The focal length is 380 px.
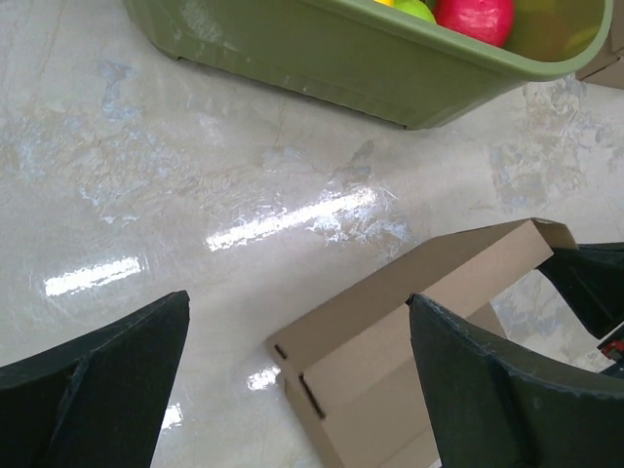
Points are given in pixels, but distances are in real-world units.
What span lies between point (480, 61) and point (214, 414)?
340mm

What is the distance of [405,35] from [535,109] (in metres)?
0.32

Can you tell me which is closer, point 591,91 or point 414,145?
point 414,145

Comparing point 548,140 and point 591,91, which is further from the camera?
point 591,91

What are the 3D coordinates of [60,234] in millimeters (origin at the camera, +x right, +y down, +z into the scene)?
(-211, -2, 308)

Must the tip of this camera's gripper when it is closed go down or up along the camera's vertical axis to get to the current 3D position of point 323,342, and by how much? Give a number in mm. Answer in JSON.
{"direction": "down", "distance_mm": 45}

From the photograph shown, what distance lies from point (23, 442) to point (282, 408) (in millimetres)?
304

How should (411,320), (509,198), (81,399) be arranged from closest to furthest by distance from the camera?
(81,399) < (411,320) < (509,198)

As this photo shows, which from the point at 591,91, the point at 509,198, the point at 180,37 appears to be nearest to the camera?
the point at 180,37

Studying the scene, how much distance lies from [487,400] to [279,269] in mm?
284

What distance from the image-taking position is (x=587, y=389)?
0.06 metres

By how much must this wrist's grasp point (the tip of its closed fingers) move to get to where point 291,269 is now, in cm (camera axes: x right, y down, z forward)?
(-1.8, 0.6, 21.0)

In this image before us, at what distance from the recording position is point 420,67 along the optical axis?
10.67 inches

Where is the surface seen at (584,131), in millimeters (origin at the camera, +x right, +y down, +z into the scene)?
(346, -138, 488)

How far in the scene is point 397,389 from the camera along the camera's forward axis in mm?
374

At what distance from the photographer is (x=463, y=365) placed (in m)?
0.09

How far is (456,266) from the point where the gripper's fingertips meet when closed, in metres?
0.15

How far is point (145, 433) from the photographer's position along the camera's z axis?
0.11 meters

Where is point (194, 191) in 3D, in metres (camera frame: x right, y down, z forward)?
(-0.112, -0.041, 0.342)

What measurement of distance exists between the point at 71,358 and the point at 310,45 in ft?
0.83

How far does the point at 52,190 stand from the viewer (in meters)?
0.31

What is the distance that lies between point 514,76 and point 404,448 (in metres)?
0.34

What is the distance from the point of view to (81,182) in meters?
0.32

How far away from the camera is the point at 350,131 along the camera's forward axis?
1.286ft

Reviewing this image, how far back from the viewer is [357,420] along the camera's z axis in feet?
1.18

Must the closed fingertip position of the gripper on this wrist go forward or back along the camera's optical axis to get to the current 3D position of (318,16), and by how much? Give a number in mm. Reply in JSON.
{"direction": "forward", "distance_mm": 87}

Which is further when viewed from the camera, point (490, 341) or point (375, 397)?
point (375, 397)
